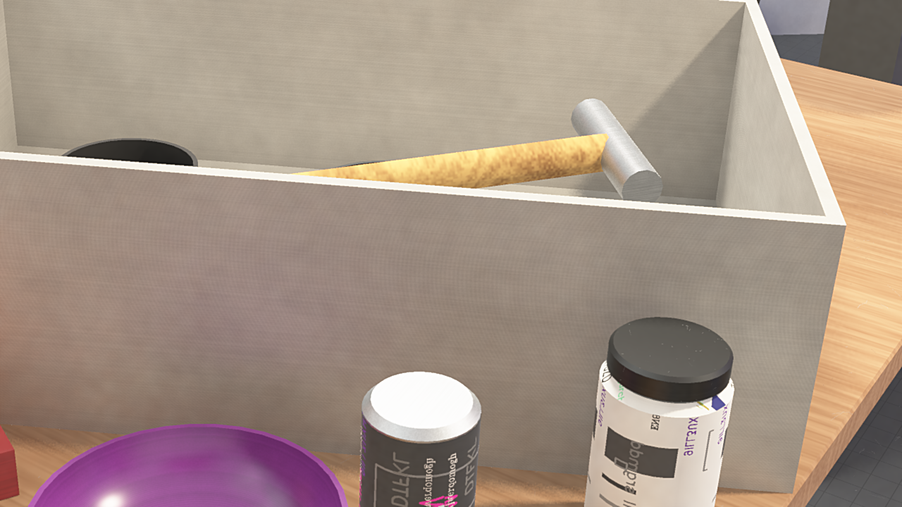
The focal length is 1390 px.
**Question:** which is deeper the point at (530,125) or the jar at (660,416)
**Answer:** the point at (530,125)

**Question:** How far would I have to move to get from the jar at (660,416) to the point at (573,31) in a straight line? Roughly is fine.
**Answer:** 19 inches

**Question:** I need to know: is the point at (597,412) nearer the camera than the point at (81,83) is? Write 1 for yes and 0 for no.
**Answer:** 1

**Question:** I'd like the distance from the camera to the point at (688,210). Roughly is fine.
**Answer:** 28 inches

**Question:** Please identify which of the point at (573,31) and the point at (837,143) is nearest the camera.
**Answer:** the point at (573,31)

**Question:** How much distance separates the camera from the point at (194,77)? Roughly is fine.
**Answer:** 44 inches

